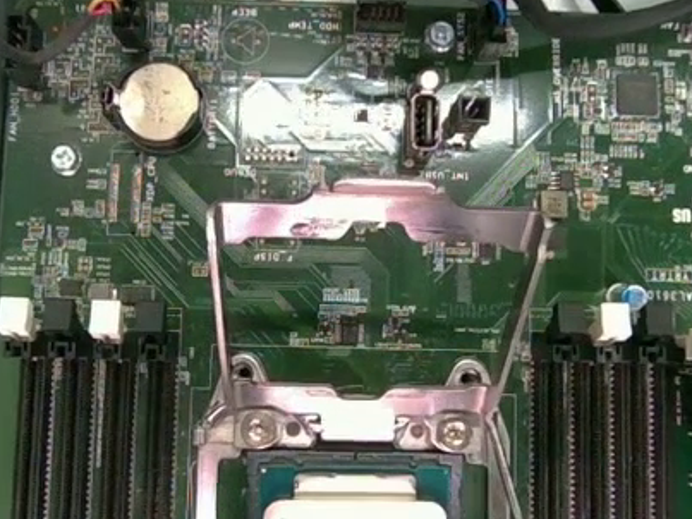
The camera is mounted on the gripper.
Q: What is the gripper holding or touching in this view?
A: No gripper can be seen in this view, and nothing is visibly being held.
Q: What depth would a depth sensor at the camera report for the coin battery at [157, 107], in inches?
A: About 6.5 in.
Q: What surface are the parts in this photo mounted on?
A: A green circuit board
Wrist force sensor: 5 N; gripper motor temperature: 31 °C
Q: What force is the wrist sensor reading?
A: 5 N
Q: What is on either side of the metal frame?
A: There are rows of long black slots to the left and right of the metal frame.
